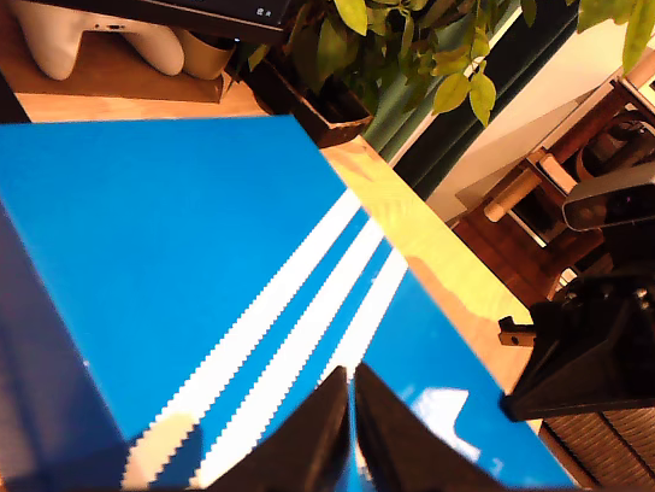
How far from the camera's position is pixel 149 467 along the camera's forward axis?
0.602 ft

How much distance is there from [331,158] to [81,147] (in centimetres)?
43.1

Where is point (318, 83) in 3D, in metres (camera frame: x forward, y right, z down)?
(0.648, -0.010, -0.190)

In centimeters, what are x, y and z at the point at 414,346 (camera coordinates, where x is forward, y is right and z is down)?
(30.9, 5.0, 5.8)

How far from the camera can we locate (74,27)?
1.555ft

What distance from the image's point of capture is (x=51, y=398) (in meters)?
0.21

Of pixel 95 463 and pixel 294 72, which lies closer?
pixel 95 463

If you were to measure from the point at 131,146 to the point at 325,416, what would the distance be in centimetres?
22.8

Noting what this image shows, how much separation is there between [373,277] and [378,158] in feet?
1.48

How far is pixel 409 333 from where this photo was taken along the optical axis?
1.031 ft

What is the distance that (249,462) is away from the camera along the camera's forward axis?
8.6 cm

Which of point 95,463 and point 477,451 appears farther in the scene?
point 477,451

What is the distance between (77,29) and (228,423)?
408 millimetres

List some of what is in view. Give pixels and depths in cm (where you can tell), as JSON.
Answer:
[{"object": "plant", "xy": [420, 24]}, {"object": "lid", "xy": [178, 267], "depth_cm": 24.8}]

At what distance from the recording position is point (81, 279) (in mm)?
218

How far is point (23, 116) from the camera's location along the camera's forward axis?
416 millimetres

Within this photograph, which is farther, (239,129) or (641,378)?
(239,129)

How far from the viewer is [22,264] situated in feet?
0.71
